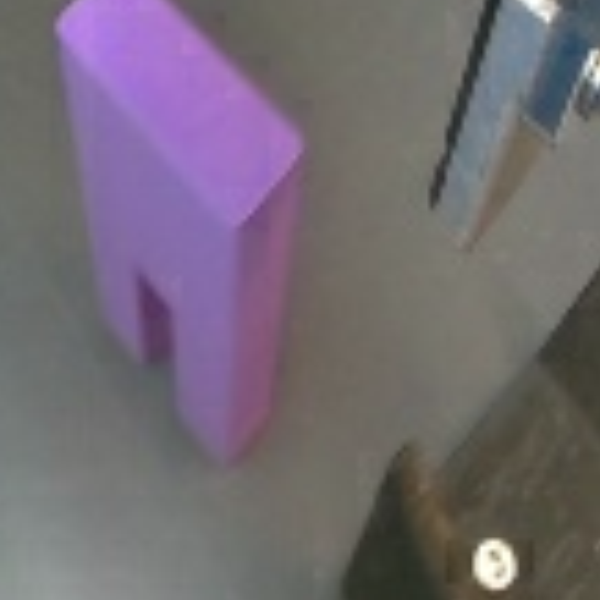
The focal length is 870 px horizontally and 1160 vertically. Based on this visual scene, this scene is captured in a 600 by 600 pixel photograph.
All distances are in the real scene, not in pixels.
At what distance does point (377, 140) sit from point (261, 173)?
0.133 m

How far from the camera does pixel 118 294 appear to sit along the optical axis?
0.231m

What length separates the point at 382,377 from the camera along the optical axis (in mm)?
260

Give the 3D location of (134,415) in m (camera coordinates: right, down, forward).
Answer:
(-0.047, 0.024, 0.247)

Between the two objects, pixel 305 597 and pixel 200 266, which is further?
pixel 305 597

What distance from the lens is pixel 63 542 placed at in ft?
0.766

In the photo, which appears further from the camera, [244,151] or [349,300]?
[349,300]

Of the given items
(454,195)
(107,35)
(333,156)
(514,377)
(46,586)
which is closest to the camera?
(454,195)

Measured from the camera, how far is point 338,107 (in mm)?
292

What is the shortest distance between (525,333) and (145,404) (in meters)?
0.114

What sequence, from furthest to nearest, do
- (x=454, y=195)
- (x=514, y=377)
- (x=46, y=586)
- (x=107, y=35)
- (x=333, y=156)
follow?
(x=333, y=156) → (x=514, y=377) → (x=46, y=586) → (x=107, y=35) → (x=454, y=195)

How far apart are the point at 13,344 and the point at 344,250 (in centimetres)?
10.3

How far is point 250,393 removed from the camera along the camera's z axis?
220mm

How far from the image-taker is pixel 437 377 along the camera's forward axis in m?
0.261

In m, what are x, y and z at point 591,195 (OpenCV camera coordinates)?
(0.094, -0.026, 0.289)

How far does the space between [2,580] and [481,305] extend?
0.492ft

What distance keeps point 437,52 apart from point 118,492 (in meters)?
0.158

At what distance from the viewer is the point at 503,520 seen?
0.794 feet

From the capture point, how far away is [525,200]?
0.937 ft

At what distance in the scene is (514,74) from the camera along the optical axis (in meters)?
0.118

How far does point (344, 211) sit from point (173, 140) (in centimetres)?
12.2

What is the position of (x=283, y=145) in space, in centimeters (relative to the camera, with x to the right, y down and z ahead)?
(-0.3, -2.2, 16.3)

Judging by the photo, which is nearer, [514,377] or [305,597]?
[305,597]
